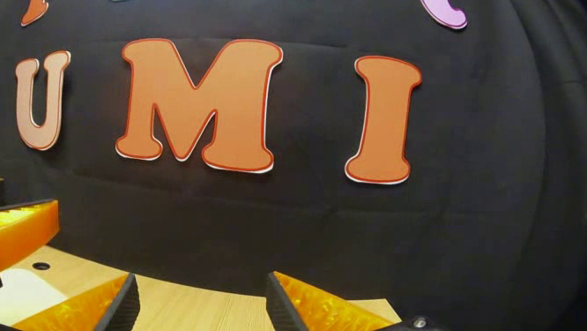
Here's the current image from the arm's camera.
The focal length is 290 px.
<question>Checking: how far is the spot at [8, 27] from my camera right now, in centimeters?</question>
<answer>41.1 cm</answer>
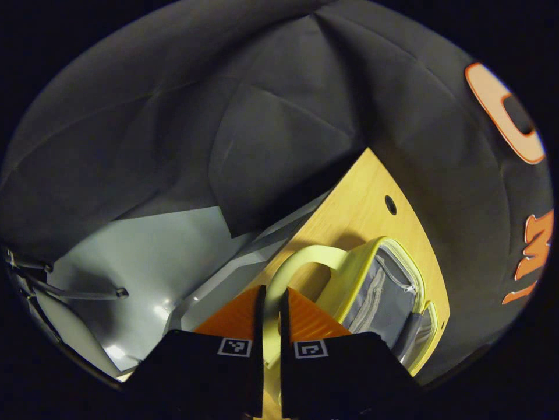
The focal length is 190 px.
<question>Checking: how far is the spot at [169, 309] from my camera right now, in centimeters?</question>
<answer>59.2 cm</answer>
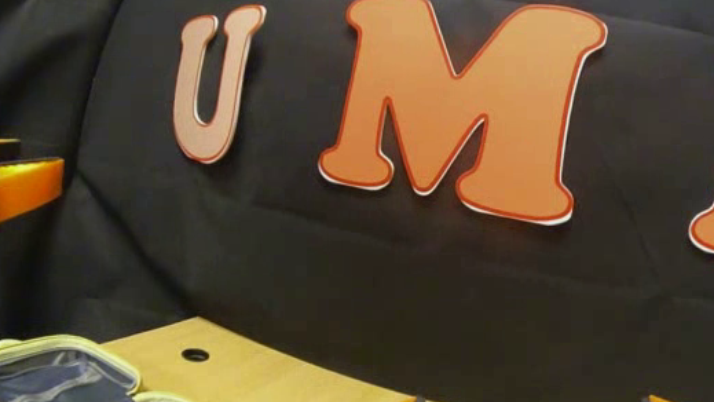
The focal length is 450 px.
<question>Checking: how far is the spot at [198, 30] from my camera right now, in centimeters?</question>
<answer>72.3 cm</answer>
